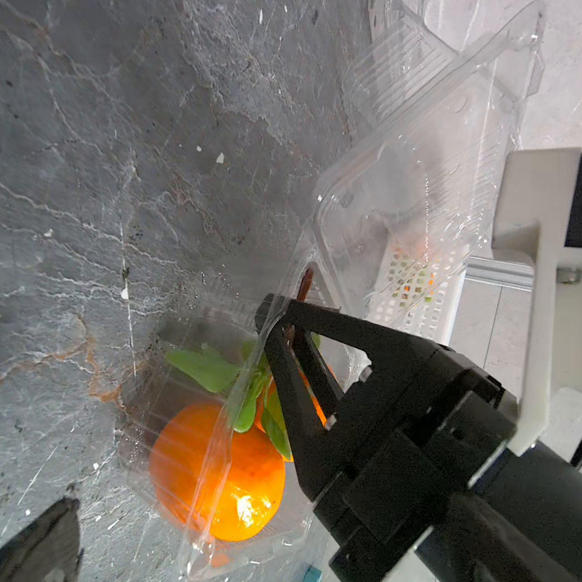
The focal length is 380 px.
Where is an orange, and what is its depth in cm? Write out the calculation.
Position in the image: (254, 482)
Edge pixels: (157, 440), (276, 511)
Size in the image = sqrt((276 - 157)^2 + (511 - 440)^2) = 139 px
Physical size ≈ 6.3 cm
Distance from the camera = focal length * physical size / size in the image = 380 * 6.3 / 139 = 17.2 cm
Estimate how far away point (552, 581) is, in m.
0.07
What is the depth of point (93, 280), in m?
0.13
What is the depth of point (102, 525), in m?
0.17
